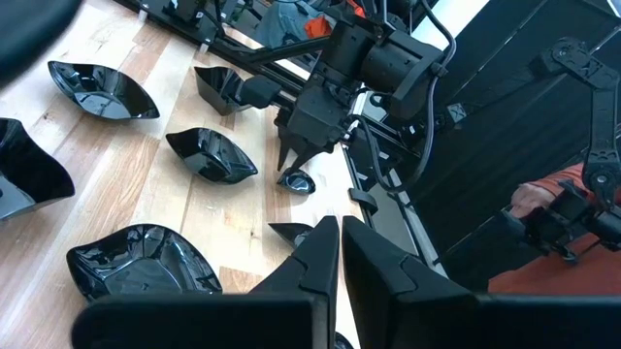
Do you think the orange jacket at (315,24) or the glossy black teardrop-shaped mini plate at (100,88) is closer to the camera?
The glossy black teardrop-shaped mini plate.
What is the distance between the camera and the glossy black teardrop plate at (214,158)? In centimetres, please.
36.4 centimetres.
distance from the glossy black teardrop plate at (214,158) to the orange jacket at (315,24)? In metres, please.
1.827 metres.
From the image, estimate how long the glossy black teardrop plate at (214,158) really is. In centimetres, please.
8.5 centimetres.
